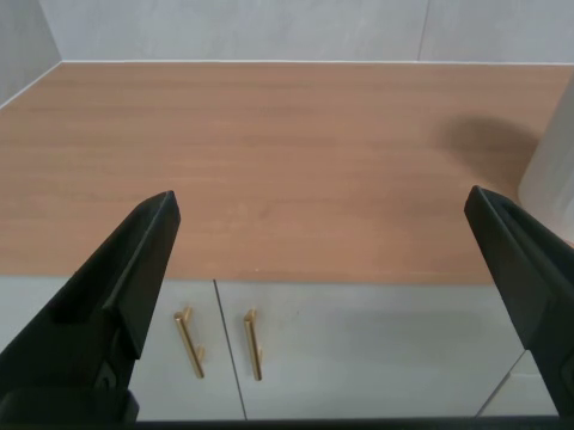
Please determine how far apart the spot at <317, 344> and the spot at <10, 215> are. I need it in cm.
That's roughly 40.3 centimetres.
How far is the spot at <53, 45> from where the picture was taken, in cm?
82.8 centimetres, roughly.
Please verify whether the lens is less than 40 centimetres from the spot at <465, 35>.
No.
